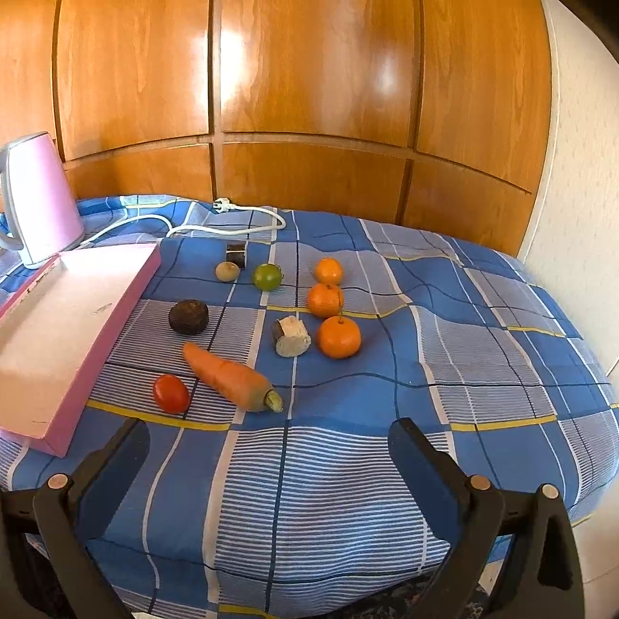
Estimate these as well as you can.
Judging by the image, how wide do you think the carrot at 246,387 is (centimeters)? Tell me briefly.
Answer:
The width of the carrot at 246,387 is 2.8 cm.
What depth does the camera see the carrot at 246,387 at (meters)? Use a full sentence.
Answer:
In this image, the depth of the carrot at 246,387 is roughly 0.204 m.
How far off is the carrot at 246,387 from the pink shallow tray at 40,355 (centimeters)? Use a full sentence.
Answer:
In the real scene, the pink shallow tray at 40,355 and the carrot at 246,387 are separated by 22.8 cm, point to point.
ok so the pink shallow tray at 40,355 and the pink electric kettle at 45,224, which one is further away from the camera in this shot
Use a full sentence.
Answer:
Out of the pink shallow tray at 40,355 and the pink electric kettle at 45,224, the one further from the camera is the pink electric kettle.
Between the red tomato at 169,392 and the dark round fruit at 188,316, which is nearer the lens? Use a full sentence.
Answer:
Of the dark round fruit at 188,316 and the red tomato at 169,392, the one in front from the camera's view is the red tomato.
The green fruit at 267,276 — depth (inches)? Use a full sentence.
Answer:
From where the picture was taken, the green fruit at 267,276 is about 13.0 in away.
